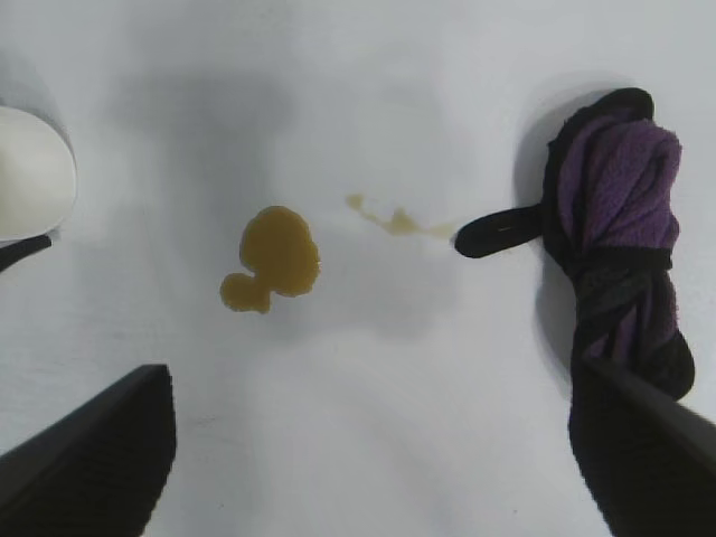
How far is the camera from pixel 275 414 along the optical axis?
29.3 centimetres

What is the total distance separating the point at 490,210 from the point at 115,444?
20.9cm

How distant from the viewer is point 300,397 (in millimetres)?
291

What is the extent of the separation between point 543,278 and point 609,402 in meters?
0.170

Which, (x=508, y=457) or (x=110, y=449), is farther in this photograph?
(x=508, y=457)

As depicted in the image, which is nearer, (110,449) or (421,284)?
(110,449)

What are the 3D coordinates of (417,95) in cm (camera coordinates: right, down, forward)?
(2.7, -7.7, 27.6)

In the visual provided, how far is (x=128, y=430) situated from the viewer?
10.1 cm

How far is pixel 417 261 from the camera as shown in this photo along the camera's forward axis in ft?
0.921

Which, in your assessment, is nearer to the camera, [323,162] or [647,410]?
[647,410]

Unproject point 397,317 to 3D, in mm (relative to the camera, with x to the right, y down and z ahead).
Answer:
(18, 30, 283)

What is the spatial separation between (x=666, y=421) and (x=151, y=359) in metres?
0.274

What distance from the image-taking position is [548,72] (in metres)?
0.265

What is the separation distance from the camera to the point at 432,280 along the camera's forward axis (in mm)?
279

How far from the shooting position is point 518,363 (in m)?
0.270

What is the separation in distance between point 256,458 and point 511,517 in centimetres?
12.7

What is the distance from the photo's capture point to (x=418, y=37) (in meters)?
0.276

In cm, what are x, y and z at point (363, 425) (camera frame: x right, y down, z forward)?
(0.1, 8.4, 28.4)

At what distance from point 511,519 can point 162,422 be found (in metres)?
0.207

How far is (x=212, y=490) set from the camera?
299 mm

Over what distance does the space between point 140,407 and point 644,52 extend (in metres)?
0.254
